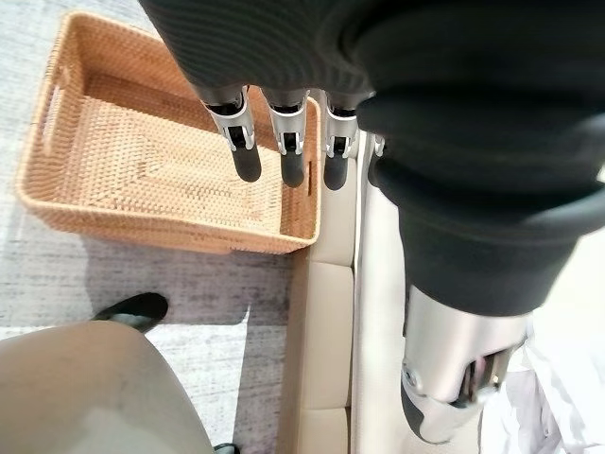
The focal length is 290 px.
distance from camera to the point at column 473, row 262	63 mm.
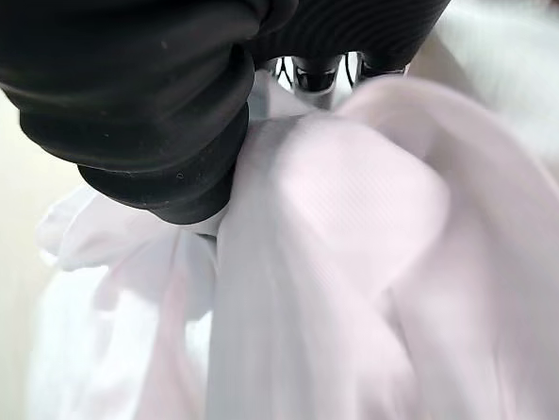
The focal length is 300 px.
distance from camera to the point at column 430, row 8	86 mm.
